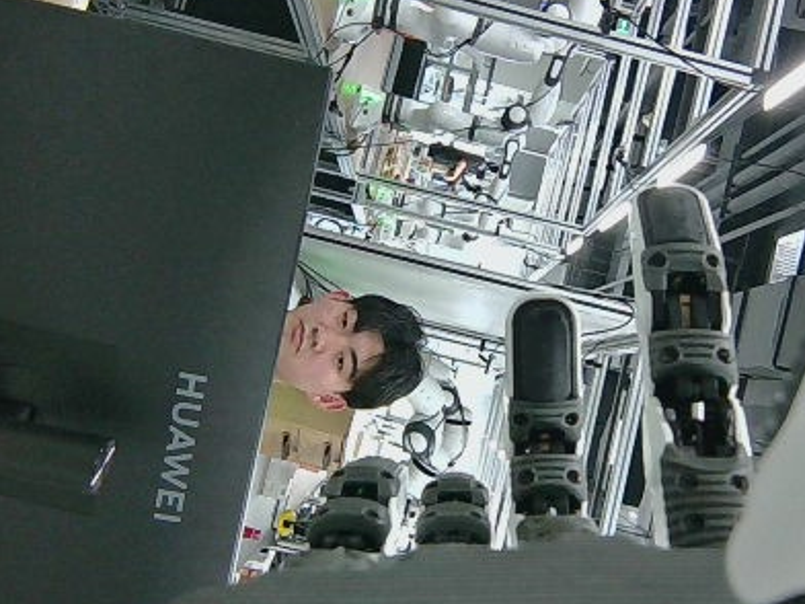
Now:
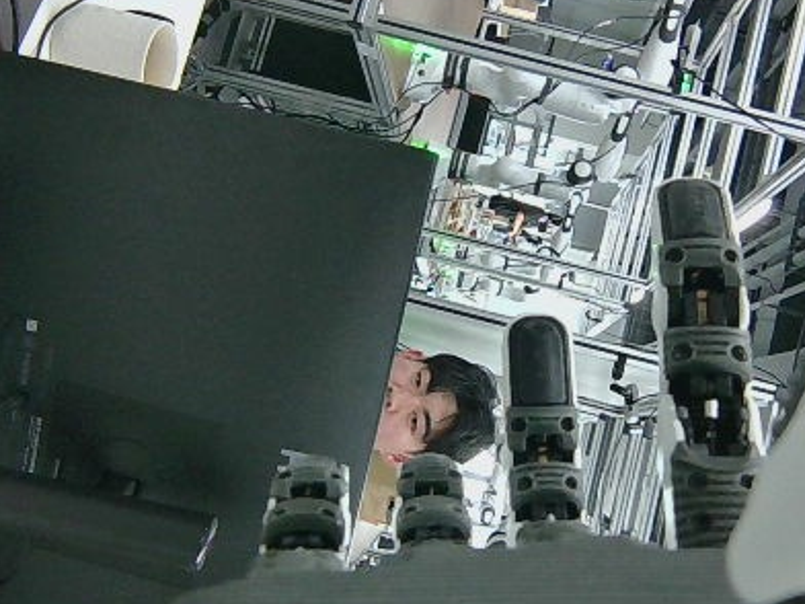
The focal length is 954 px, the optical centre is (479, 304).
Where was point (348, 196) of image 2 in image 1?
[242, 114]
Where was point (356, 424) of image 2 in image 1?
[256, 346]
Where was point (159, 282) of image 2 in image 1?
[49, 204]
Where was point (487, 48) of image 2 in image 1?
out of view
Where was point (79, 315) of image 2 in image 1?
out of view
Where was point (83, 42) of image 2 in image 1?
out of view
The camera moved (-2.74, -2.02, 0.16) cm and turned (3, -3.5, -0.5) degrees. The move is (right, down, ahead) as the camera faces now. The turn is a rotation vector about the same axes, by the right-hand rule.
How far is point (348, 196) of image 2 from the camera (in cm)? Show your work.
Same point in image 1: (242, 114)
Lens distortion: small
Corrected for the turn = (242, 114) rotated by (-3, 3.5, 0.5) degrees = (306, 166)
Shift in x = 306 - 348 = -42 px
Pixels from centre = 306 - 479 = -173 px
Depth = (focal length · move right - pixels from centre · move ahead) / shift = (954 · (-2.74) - (-173) · 0.16) / (-42) = (-2613.96 - (-27.68)) / (-42) = -2586.28 / (-42) = 61.6 cm
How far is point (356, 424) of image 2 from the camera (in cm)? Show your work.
Same point in image 1: (256, 346)
Lens distortion: small
Corrected for the turn = (256, 346) rotated by (-3, 3.5, 0.5) degrees = (315, 394)
Shift in x = 315 - 356 = -41 px
Pixels from centre = 315 - 479 = -164 px
Depth = (focal length · move right - pixels from centre · move ahead) / shift = (954 · (-2.74) - (-164) · 0.16) / (-41) = (-2613.96 - (-26.24)) / (-41) = -2587.72 / (-41) = 63.1 cm
